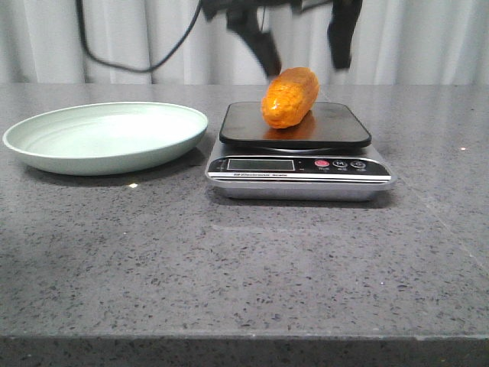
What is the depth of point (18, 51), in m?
0.802
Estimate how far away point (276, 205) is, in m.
0.292
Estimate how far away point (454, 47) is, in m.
0.736
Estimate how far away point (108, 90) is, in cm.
81.3
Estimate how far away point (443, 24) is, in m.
0.767
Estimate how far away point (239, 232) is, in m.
0.293
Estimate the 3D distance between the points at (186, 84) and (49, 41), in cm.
27.2
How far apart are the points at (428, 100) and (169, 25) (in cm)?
57.5
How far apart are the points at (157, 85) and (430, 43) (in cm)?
58.2
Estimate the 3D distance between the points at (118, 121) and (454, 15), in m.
0.671
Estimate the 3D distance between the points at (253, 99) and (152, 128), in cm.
34.7
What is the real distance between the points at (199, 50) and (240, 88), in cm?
11.0
